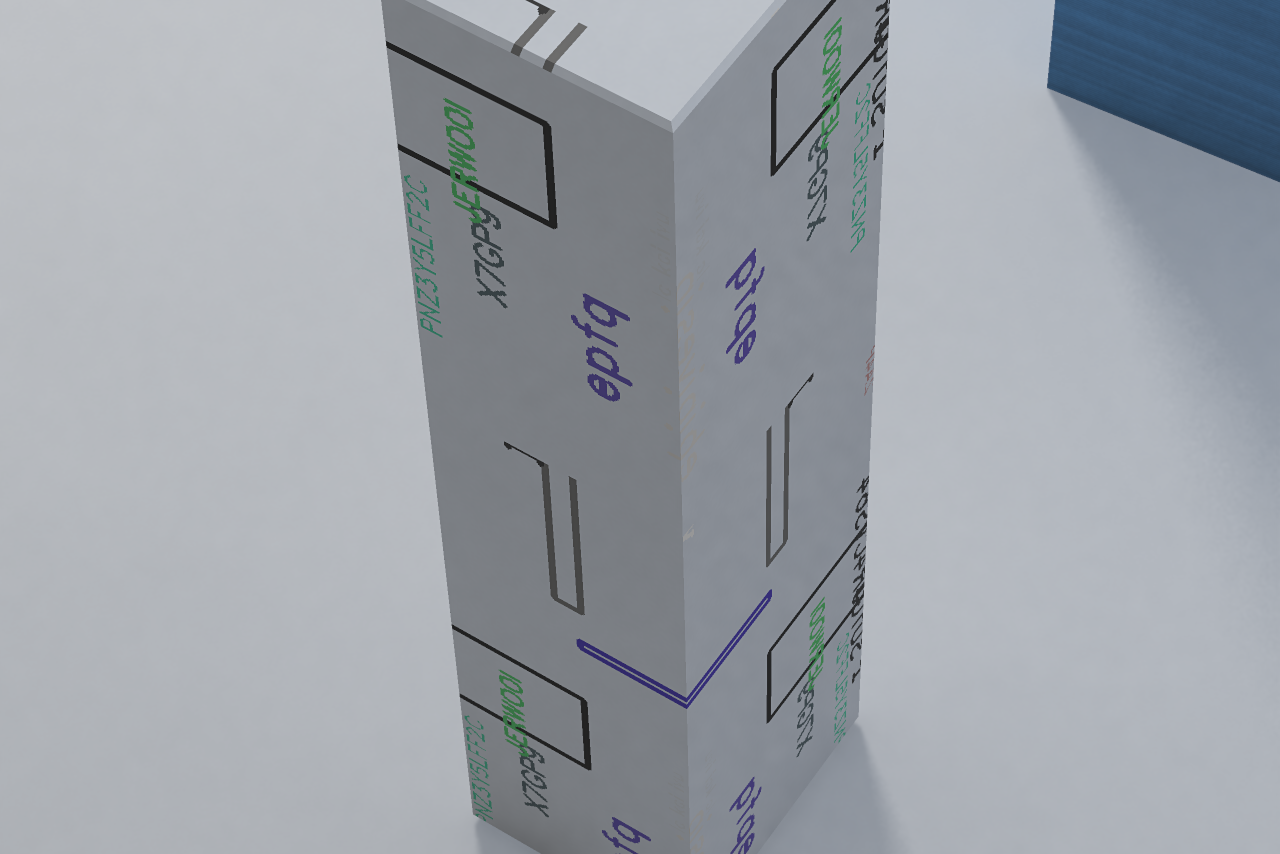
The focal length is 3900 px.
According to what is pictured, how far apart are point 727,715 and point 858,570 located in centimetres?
3.7

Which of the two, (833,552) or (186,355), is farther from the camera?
(186,355)

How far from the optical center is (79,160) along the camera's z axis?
69.6 cm

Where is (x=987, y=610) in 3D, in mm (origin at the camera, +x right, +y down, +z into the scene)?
(57, 30, 636)

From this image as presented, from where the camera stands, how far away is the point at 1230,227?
68.1cm

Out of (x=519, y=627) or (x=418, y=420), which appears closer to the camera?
(x=519, y=627)

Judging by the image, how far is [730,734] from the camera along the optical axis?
56.9cm

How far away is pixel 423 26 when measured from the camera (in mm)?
459

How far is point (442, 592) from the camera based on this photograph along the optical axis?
640 mm

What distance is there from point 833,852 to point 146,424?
0.14 m

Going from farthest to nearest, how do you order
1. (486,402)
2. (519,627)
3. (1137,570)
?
(1137,570)
(519,627)
(486,402)

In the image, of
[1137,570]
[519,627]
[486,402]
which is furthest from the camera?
[1137,570]

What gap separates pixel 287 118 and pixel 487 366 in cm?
20.2

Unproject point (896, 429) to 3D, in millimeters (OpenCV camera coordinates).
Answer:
(43, 0, 657)

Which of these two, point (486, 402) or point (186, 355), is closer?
point (486, 402)

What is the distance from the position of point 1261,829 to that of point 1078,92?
151 mm

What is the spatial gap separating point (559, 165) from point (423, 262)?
4.1 centimetres

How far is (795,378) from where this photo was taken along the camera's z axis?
0.52 m

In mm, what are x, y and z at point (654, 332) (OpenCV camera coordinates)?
(2, -12, 478)

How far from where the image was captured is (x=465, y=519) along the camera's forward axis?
0.54 m

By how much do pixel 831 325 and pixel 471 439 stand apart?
0.167ft

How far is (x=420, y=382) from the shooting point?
665 mm

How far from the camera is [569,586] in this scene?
540 mm
